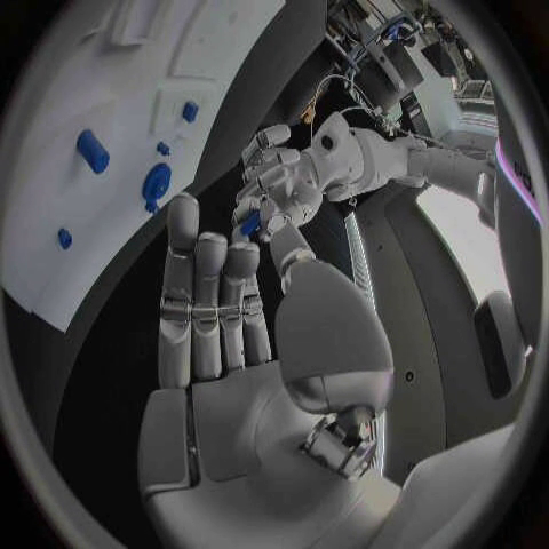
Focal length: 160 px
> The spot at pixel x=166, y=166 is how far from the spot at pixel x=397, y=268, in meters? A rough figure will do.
2.2 m
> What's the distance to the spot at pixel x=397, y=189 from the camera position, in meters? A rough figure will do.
1.9 m
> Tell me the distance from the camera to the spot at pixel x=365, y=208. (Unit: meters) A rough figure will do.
2.4 m
